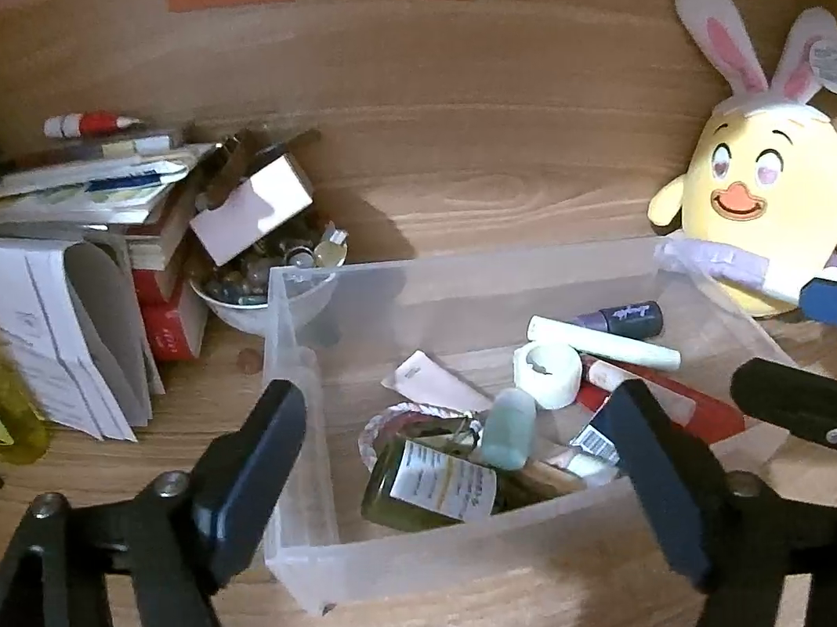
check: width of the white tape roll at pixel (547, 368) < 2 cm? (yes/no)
no
